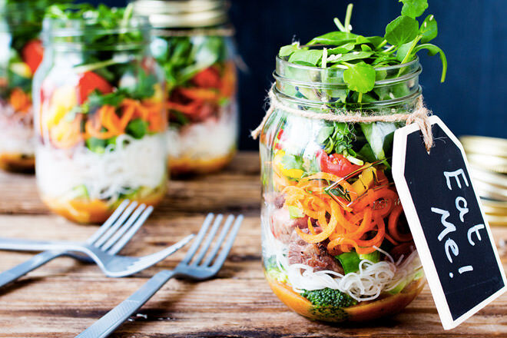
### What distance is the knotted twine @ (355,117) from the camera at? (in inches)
approx. 15.5 inches

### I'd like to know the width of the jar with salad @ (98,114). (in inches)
approx. 3.5 inches

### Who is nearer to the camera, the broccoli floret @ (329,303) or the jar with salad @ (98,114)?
the broccoli floret

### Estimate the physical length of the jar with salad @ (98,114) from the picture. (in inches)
approx. 5.7 inches

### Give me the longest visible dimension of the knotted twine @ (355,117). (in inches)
approx. 3.2 inches

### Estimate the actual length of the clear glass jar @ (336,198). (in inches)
approx. 5.1 inches

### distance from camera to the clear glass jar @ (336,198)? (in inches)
approx. 15.7 inches

